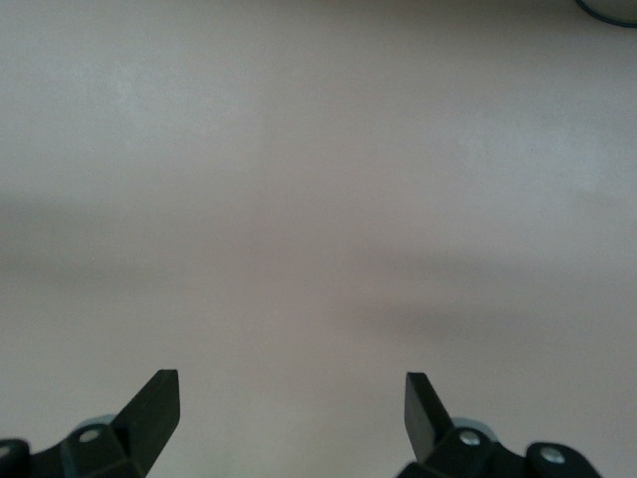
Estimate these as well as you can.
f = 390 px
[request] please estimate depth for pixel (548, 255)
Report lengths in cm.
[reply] 57.1 cm
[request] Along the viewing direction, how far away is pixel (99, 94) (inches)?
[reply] 20.2 in
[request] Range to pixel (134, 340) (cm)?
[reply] 58.4 cm
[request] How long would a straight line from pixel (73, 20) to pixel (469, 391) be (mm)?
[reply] 777 mm
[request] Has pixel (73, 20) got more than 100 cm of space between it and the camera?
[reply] nope
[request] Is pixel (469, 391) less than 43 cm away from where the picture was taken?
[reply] nope
